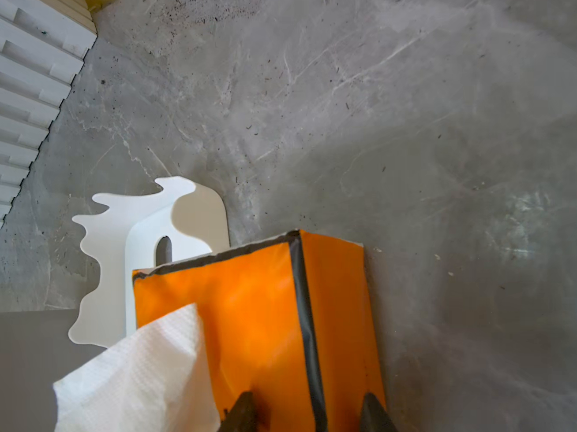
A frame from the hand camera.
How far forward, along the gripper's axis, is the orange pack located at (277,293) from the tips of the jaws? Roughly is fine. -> 16 mm
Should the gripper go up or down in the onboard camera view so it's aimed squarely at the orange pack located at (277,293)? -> Up
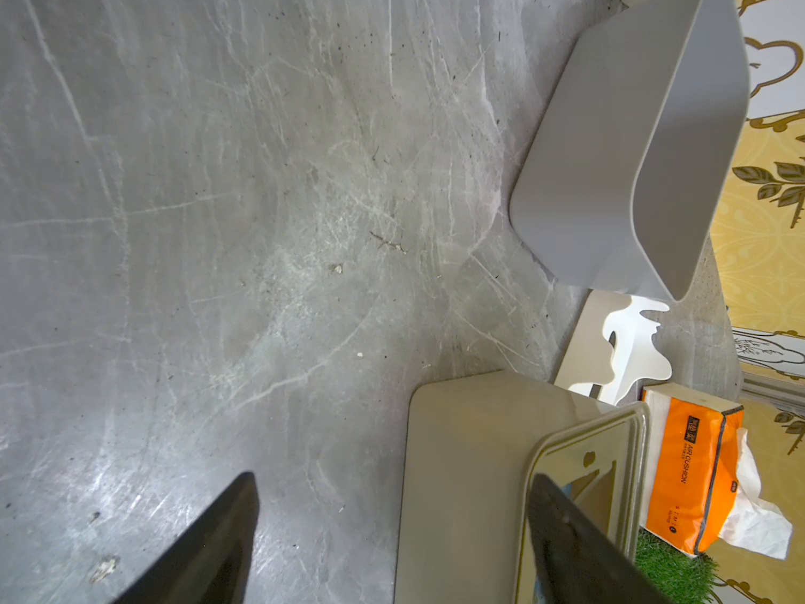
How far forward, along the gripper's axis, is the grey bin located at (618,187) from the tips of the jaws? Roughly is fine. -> 141 mm
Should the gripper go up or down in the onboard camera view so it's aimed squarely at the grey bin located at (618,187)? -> Up
